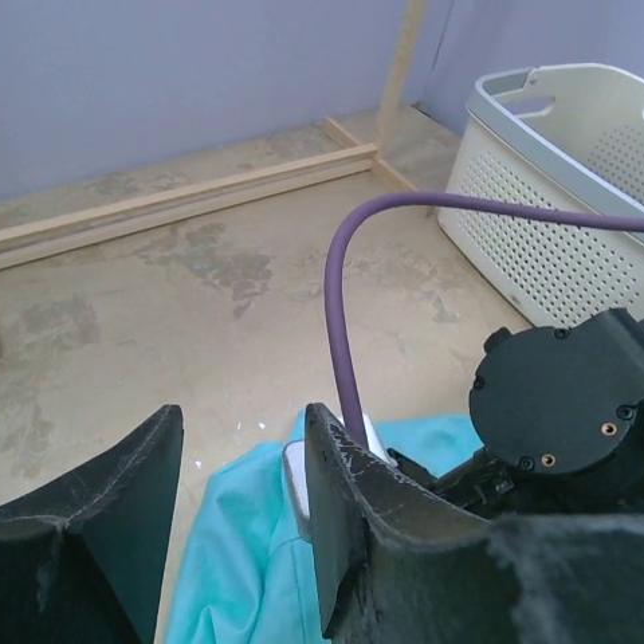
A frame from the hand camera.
How far to go forward till I'm level with the fabric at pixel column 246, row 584? (Unit: cm) 3.4 cm
